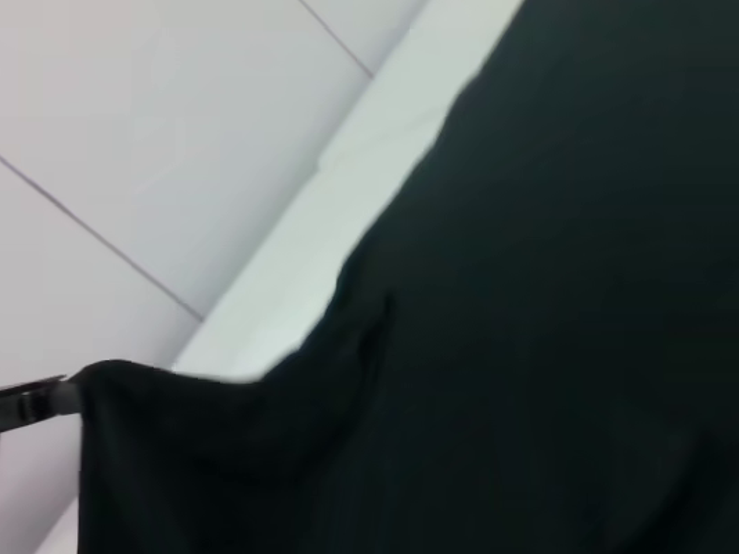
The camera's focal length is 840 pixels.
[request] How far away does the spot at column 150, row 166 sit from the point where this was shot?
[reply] 0.979 m
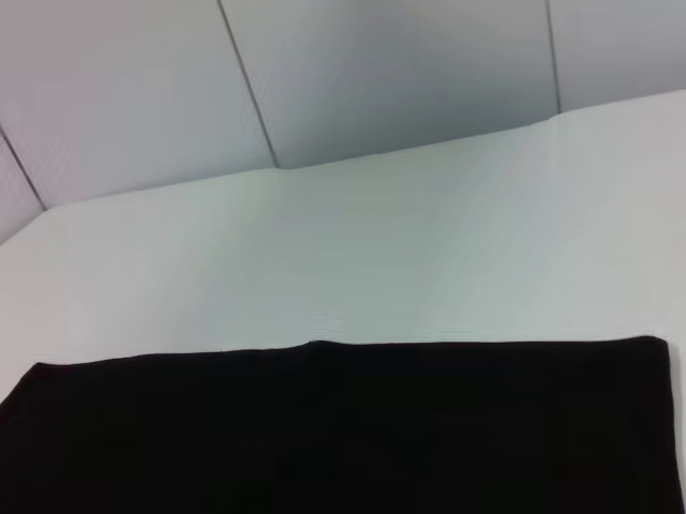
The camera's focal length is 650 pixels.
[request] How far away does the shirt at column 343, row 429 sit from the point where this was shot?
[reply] 0.425 m
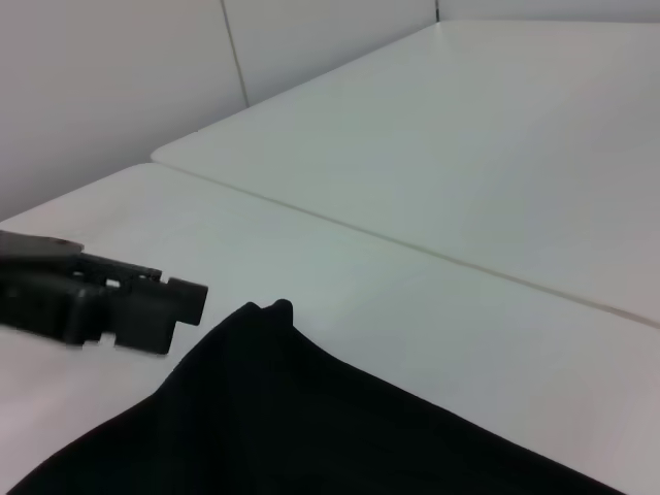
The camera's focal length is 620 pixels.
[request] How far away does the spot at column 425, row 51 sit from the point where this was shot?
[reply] 0.920 m
